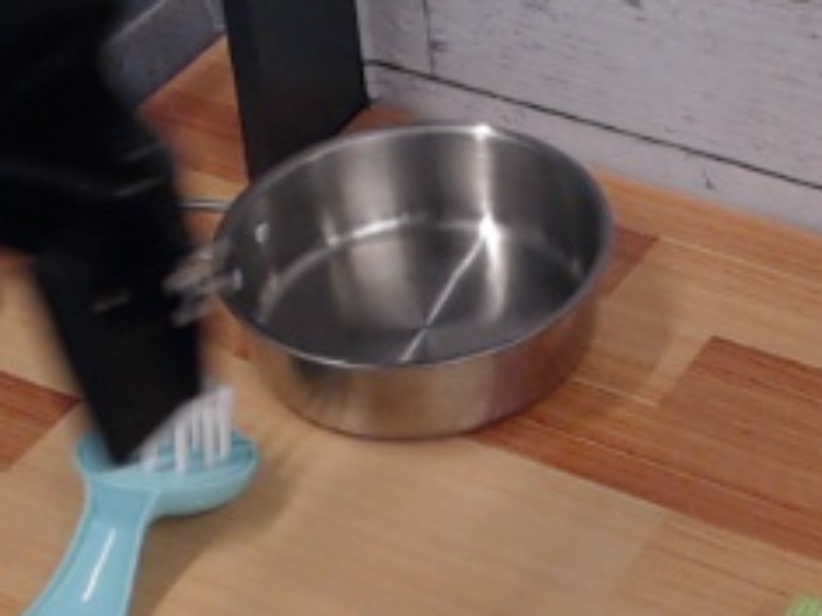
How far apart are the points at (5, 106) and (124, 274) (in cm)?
3.3
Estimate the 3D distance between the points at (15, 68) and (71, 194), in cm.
2.2
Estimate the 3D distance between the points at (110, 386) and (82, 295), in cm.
2.1
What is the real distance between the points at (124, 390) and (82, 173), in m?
0.043
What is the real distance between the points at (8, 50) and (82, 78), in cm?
1.2
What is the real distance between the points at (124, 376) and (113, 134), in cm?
4.3
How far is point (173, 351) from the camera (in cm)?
38.1
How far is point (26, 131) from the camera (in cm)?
34.2
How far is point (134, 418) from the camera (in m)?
0.370
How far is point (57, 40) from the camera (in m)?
0.356
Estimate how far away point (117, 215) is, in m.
0.344
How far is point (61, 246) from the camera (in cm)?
34.5
